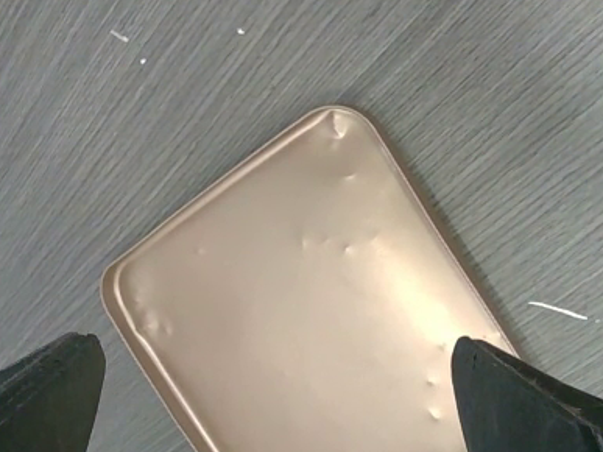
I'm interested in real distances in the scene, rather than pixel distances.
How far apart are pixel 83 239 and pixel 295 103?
0.153m

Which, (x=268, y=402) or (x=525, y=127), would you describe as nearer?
(x=525, y=127)

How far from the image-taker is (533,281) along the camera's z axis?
0.863ft

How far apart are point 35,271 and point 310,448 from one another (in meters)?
0.198

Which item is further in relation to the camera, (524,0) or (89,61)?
(89,61)

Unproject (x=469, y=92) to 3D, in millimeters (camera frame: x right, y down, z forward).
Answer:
(69, -54, 255)

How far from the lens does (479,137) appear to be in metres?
0.258

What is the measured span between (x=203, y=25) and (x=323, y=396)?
0.192m

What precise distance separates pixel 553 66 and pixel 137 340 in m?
0.254

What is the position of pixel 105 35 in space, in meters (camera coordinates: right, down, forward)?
(-0.099, -0.095, 0.312)

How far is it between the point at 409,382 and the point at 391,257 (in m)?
0.063

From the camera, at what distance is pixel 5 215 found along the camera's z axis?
1.206ft

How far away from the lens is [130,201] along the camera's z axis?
1.086 feet

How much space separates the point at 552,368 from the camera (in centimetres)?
26.8

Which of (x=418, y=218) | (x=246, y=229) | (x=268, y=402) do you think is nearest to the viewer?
(x=418, y=218)

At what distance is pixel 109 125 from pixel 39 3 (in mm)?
72

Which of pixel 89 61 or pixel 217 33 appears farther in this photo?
pixel 89 61

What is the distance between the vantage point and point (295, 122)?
28.2 centimetres

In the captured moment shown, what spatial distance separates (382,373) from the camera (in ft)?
0.977

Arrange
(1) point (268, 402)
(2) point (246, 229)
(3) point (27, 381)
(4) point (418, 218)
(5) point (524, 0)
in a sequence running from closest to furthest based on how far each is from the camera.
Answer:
(3) point (27, 381), (5) point (524, 0), (4) point (418, 218), (2) point (246, 229), (1) point (268, 402)

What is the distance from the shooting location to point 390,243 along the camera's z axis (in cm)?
28.1

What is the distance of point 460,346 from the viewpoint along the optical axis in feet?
0.479

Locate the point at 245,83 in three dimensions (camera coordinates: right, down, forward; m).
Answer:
(-0.026, -0.066, 0.290)
